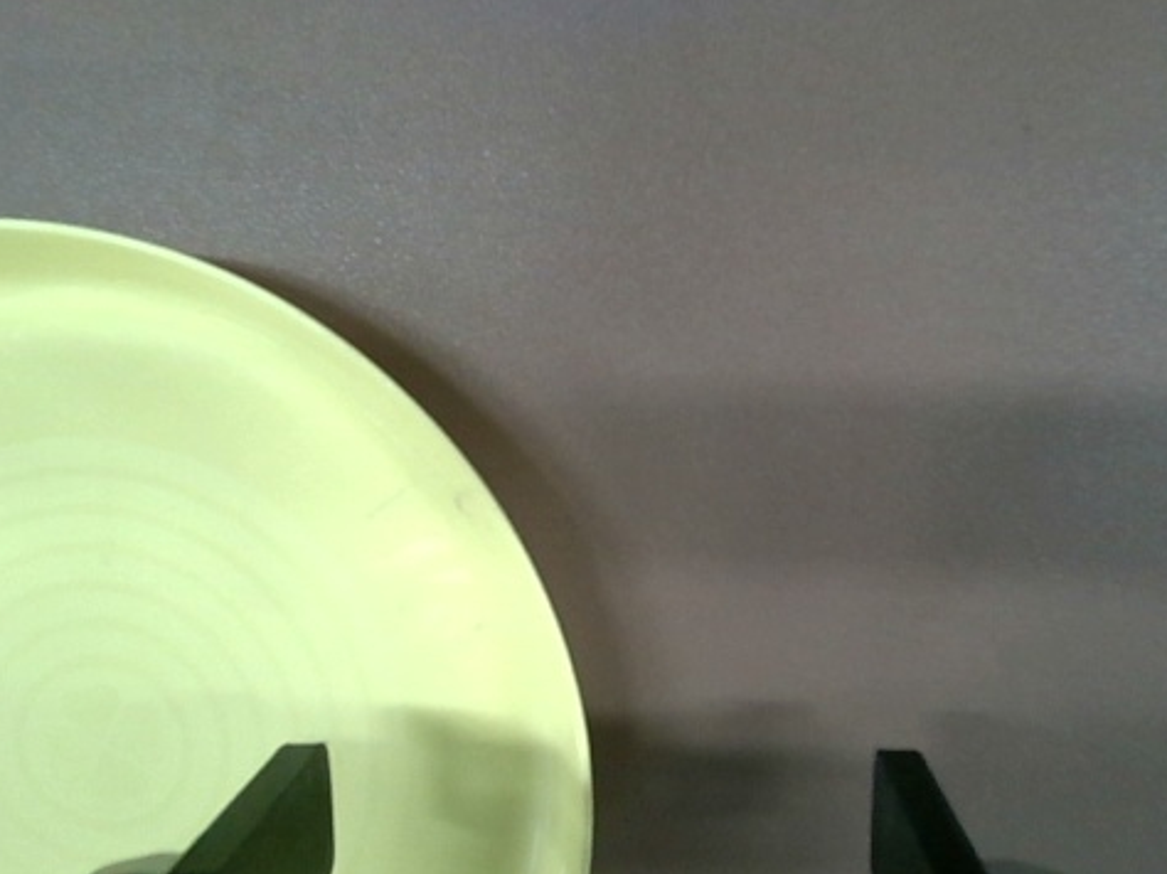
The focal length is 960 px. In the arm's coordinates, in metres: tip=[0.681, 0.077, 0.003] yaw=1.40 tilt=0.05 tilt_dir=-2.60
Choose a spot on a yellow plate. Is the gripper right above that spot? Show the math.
Yellow plate: pixel (185, 547)
Where the gripper would land: (615, 767)
Gap right in the picture ≈ -0.072 m
Gap up in the picture ≈ 0.040 m
Picture right, in the arm's axes = (cos(yaw), sin(yaw)) = (cos(1.40), sin(1.40)) = (0.170, 0.985)
Picture up, in the arm's axes = (-sin(yaw), cos(yaw)) = (-0.985, 0.170)
Move = gap right * picture right + gap up * picture up = -0.072 * (0.170, 0.985) + 0.040 * (-0.985, 0.170) = (-0.052, -0.064) m
Target = tip + move = (0.681, 0.077) + (-0.052, -0.064) = (0.629, 0.013) m
Length of the move = sqrt((-0.052)^2 + (-0.064)^2) = 0.082 m
Lined up (within 0.02 m)? 0.082 >= 0.02, so no
